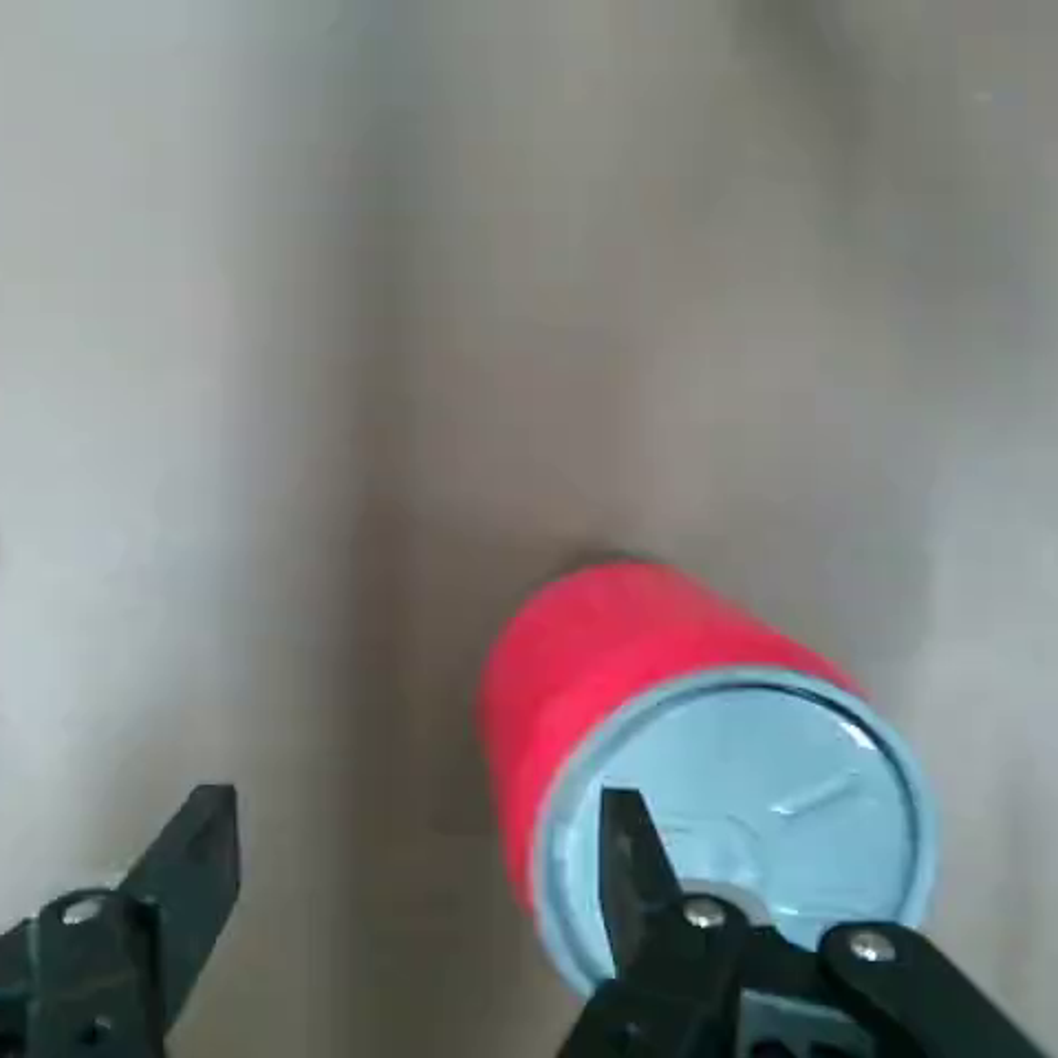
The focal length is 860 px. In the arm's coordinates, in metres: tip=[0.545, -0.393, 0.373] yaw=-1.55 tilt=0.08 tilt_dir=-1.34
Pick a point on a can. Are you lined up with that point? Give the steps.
Can: at (627, 677)
Spot straight below the gripper: (418, 555)
Gap right in the picture ≈ 0.084 m
Gap up in the picture ≈ -0.028 m
Picture right, in the arm's axes = (cos(yaw), sin(yaw)) = (cos(-1.55), sin(-1.55)) = (0.021, -1.000)
Picture up, in the arm's axes = (-sin(yaw), cos(yaw)) = (1.000, 0.021)
Move = gap right × picture right + gap up × picture up = 0.084 × (0.021, -1.000) + (-0.028) × (1.000, 0.021) = (-0.026, -0.085) m
Goal = tip + move = (0.545, -0.393) + (-0.026, -0.085) = (0.519, -0.478) m
Distance to move = √((-0.026)² + (-0.085)²) = 0.089 m
Lined up (within 0.02 m)? 0.089 ≥ 0.02, so no
